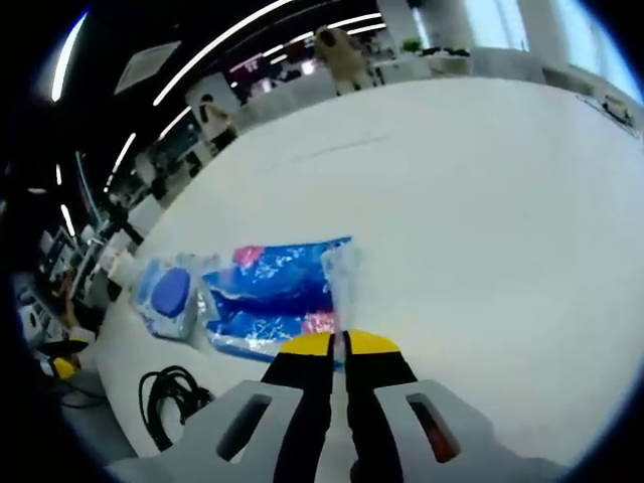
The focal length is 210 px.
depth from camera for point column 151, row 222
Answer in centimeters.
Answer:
About 137.3 centimeters.
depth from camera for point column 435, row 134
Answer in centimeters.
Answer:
About 28.0 centimeters.
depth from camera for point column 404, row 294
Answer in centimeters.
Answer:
About 14.0 centimeters.
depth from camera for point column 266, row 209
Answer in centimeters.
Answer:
About 28.9 centimeters.
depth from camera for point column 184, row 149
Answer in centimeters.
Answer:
About 319.2 centimeters.
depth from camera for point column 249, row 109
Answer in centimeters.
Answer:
About 238.5 centimeters.
